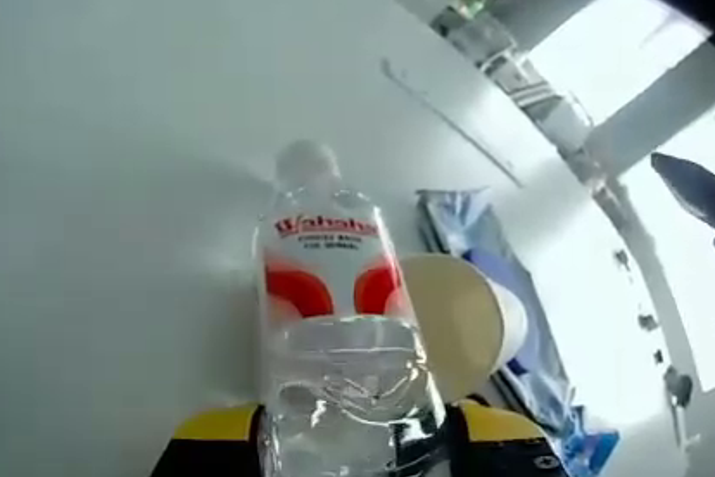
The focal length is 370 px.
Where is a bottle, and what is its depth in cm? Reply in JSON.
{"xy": [353, 424], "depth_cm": 9.2}
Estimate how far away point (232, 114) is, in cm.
20.9
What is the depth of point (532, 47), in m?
3.51
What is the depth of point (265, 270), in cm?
12.1
